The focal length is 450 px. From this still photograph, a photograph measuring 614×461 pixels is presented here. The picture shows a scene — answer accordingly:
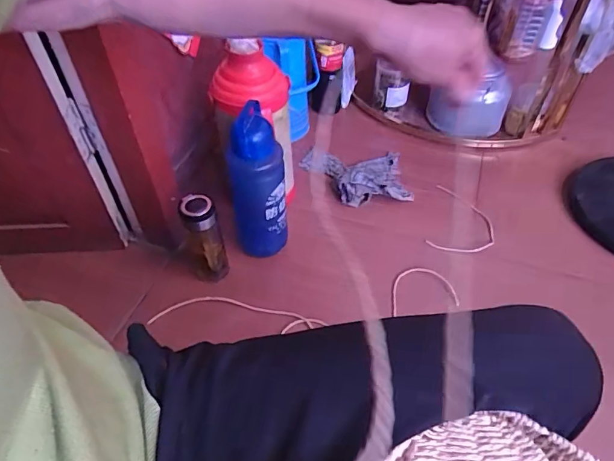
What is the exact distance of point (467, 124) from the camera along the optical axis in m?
1.19

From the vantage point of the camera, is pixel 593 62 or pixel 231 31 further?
pixel 593 62

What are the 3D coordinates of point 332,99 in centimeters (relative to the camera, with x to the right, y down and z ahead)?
(7.1, -35.5, 123.9)

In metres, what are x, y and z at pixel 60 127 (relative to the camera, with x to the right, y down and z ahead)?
(-0.383, -0.160, 0.732)

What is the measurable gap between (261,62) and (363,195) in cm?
36.4

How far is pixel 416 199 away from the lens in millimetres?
1042

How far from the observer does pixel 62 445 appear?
24.9cm

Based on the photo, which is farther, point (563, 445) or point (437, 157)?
point (437, 157)

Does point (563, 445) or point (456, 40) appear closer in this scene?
point (563, 445)

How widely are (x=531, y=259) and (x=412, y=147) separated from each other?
1.447 ft

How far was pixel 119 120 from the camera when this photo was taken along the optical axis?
74.1 centimetres

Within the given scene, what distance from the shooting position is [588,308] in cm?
83.3

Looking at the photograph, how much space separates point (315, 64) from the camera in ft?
3.39

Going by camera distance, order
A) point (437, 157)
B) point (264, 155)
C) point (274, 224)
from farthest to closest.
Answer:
point (437, 157)
point (274, 224)
point (264, 155)

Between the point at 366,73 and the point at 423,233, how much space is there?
1.628 ft

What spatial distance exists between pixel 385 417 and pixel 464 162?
3.446ft

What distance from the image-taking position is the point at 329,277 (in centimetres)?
92.3

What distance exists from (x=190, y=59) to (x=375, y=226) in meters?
0.52

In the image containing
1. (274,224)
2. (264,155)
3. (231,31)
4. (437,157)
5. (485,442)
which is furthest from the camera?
(437,157)

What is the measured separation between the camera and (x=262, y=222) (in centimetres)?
86.7

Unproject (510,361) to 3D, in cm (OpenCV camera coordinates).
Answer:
(15.8, 10.2, 34.3)

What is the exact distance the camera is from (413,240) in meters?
0.97

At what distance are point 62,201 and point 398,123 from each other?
816 mm
